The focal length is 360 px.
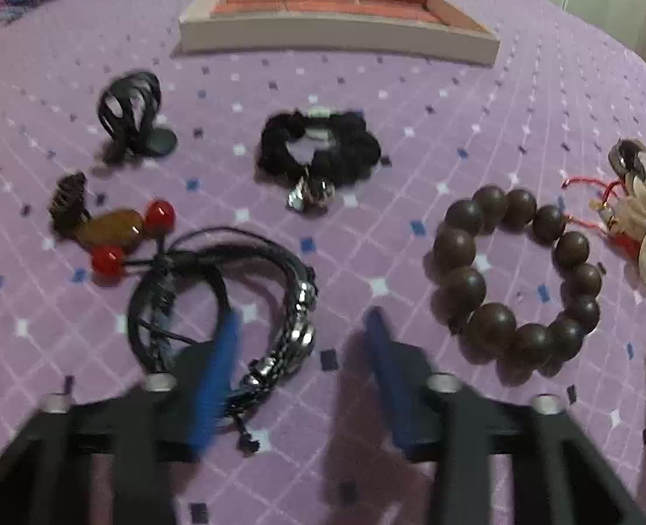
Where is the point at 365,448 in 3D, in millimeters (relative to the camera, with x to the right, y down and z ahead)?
(15, 66, 114)

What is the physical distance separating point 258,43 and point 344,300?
270mm

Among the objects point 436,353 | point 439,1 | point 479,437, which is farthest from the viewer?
point 439,1

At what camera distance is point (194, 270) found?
143 mm

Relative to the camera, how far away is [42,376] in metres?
0.110

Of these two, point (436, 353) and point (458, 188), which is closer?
point (436, 353)

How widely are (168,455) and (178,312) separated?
78 mm

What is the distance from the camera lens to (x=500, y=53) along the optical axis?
0.352m

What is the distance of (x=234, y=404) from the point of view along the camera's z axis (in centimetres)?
11.4

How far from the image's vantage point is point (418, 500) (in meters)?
0.103

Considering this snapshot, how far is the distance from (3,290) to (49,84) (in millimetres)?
269

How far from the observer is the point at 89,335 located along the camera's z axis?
124 mm

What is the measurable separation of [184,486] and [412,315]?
4.28 inches

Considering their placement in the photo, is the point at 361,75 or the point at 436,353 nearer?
the point at 436,353

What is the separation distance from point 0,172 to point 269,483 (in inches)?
10.14

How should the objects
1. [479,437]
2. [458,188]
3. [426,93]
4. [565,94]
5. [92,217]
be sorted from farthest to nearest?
1. [565,94]
2. [426,93]
3. [458,188]
4. [92,217]
5. [479,437]

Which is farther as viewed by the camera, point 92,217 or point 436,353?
point 92,217

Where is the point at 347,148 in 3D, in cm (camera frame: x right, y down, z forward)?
(1.3, -5.9, 17.9)

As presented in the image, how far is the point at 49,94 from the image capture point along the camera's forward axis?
24.3 cm

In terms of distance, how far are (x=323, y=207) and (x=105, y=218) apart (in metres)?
0.106

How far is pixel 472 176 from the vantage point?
0.193 meters

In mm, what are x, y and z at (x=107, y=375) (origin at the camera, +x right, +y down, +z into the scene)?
(-82, 47, 117)

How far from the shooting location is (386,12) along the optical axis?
407 mm
